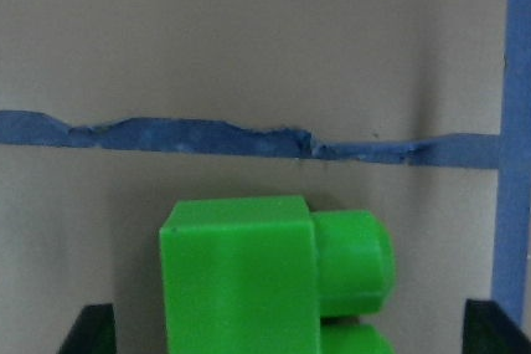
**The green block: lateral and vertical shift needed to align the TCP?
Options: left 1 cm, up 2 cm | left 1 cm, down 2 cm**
left 1 cm, up 2 cm

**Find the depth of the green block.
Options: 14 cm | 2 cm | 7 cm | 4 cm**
14 cm

